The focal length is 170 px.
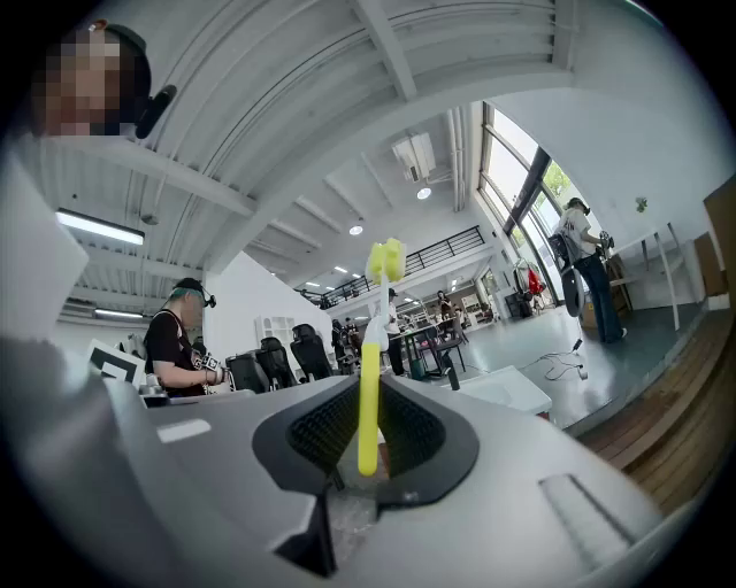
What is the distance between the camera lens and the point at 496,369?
5.585ft

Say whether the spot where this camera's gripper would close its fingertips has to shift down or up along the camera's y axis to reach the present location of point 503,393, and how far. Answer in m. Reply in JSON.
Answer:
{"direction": "down", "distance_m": 0.348}

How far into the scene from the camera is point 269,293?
154.70 inches

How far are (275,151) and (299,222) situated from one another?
19.997 feet

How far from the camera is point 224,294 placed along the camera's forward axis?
8.629ft

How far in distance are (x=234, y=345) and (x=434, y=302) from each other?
23.558 feet

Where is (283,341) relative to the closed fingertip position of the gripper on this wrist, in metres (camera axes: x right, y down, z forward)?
(-2.039, 1.121, 3.572)

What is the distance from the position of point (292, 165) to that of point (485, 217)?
5.755m

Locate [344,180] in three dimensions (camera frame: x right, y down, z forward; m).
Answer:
(-0.926, -3.786, 5.285)

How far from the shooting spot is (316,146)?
1.203m

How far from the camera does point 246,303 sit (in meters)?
3.152

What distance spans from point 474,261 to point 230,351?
720.8 cm

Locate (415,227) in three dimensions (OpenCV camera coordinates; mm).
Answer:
(1834, -2636, 6813)

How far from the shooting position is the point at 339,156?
1.254m

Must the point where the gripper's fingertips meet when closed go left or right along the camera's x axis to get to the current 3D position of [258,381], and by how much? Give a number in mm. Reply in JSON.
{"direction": "left", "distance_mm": 1460}

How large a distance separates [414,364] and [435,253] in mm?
5053

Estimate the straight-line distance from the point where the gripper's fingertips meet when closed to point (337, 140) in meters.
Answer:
1.682

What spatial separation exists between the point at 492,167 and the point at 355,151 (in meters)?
4.469

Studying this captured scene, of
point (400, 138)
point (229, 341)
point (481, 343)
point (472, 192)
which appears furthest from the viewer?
point (472, 192)

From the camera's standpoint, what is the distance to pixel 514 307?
454.2 cm

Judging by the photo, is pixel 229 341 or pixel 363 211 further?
pixel 363 211

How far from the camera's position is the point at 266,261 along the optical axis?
7.866 meters

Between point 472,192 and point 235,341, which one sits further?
point 472,192

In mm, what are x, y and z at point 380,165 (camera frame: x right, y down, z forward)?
(276, -4055, 4855)

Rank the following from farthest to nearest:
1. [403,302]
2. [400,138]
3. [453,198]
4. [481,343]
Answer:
[403,302] → [453,198] → [400,138] → [481,343]

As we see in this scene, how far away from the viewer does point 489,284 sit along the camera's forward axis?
18.930 ft

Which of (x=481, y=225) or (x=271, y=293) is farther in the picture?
(x=481, y=225)
